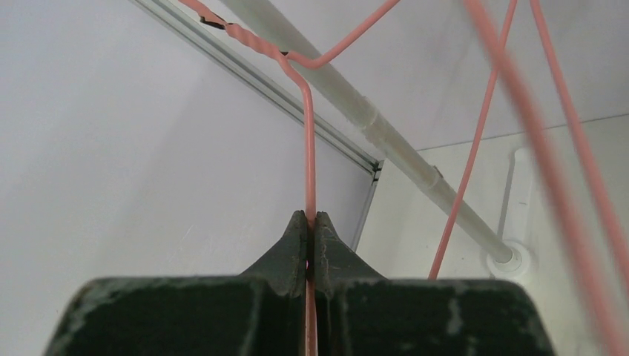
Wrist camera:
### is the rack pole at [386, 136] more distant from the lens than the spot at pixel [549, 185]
nope

